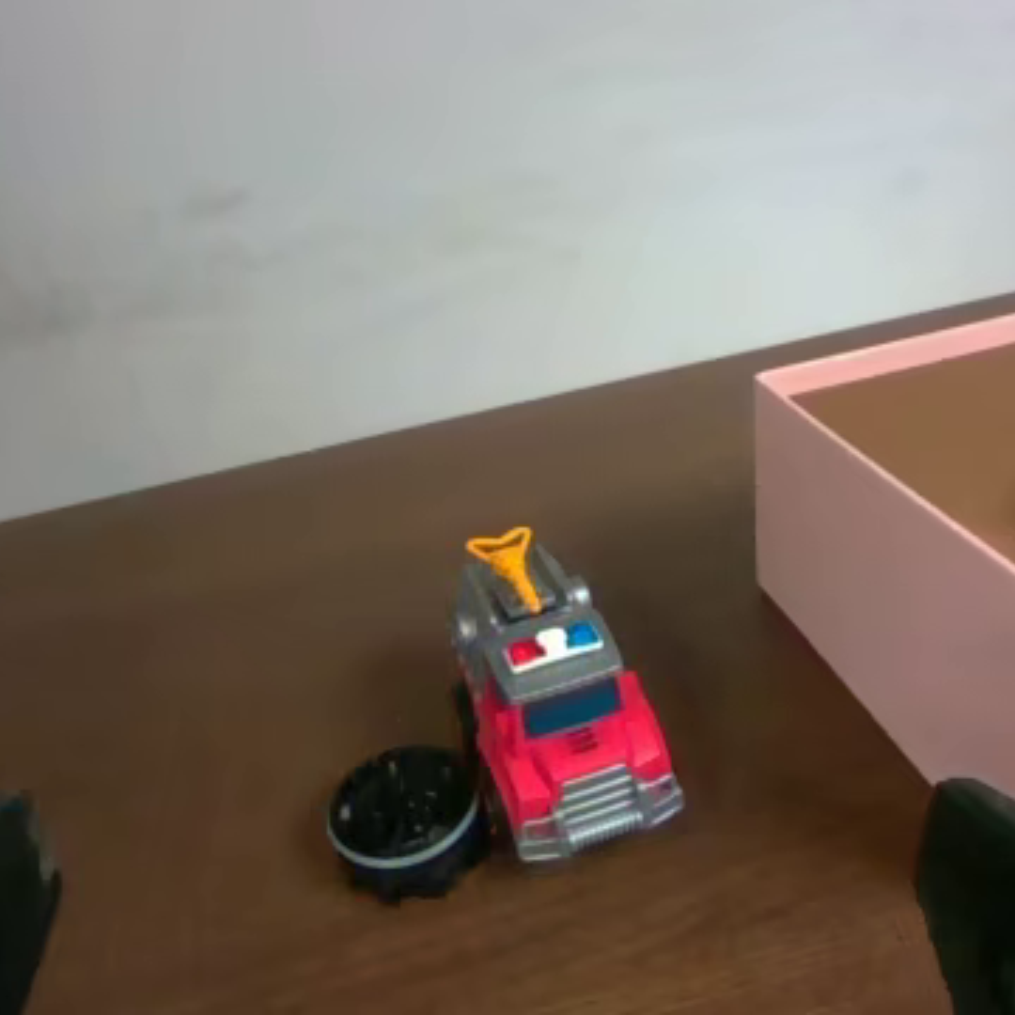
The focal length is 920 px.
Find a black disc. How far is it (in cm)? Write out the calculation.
Location: (407, 819)
Edges: (331, 840), (482, 807)
Span in pixels = sqrt((482 - 331)^2 + (840 - 807)^2) = 155 px
Actual span: about 5.2 cm
Distance = focal length * actual span / span in pixels = 920 * 5.2 / 155 = 30.9 cm
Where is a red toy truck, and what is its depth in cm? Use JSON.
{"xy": [554, 720], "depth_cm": 28.6}
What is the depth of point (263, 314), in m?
0.58
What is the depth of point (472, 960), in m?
0.28
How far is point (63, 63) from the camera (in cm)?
50.0
